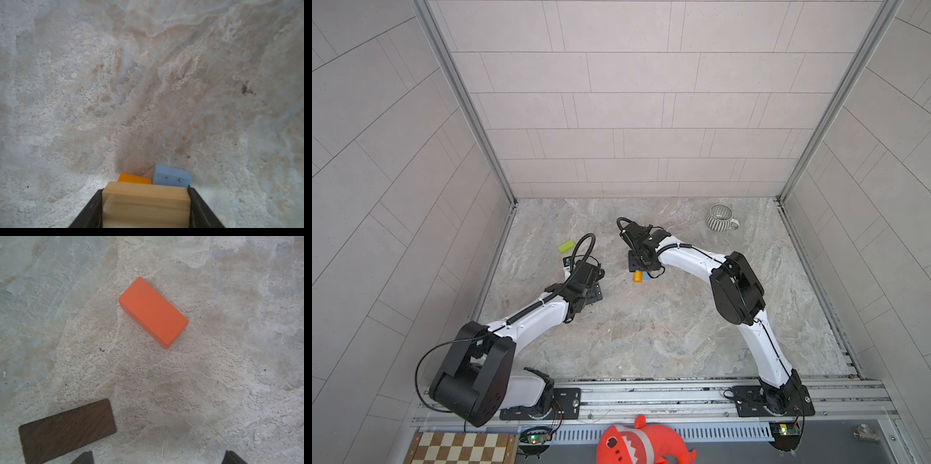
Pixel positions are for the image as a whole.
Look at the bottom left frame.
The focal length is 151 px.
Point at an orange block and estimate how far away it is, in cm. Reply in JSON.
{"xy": [153, 312], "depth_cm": 13.6}
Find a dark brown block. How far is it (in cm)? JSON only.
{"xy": [68, 433], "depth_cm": 12.1}
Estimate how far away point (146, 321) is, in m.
0.135
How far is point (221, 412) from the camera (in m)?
0.142
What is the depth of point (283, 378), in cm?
14.8
